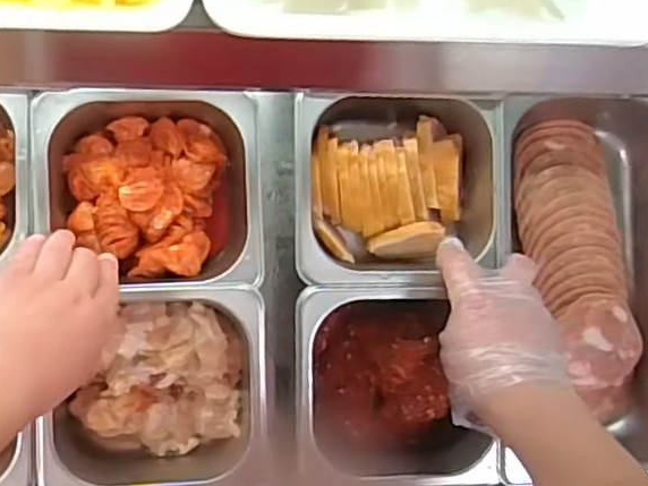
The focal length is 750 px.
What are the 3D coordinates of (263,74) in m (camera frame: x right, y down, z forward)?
(-0.066, -0.182, 0.806)

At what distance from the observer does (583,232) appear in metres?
0.680

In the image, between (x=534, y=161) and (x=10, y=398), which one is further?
(x=534, y=161)

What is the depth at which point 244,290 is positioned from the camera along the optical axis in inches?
22.94

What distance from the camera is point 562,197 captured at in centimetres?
67.2

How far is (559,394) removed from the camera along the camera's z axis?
508 millimetres

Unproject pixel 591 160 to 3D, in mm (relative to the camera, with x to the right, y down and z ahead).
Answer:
(242, -75, 704)

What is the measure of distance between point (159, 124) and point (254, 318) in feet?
0.584

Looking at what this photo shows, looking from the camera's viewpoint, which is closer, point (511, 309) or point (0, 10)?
point (0, 10)

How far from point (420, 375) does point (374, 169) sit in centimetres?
17.4

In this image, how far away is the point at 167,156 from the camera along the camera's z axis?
60.3 cm

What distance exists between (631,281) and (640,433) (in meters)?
0.135

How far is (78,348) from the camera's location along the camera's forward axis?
482mm

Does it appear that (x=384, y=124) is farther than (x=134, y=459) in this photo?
Yes

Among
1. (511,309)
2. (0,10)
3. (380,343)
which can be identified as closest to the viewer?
(0,10)

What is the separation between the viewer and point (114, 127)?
1.984 ft

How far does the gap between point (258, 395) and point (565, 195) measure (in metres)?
0.320

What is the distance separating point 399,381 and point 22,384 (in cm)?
30.5

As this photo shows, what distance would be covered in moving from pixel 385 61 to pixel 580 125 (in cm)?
21.2

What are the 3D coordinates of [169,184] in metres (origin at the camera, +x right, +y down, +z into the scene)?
(-0.127, -0.048, 0.605)

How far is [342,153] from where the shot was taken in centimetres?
61.9

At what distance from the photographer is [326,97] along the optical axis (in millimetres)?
606

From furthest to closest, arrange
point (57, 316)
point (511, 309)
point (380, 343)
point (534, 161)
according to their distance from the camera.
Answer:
point (534, 161) → point (380, 343) → point (511, 309) → point (57, 316)
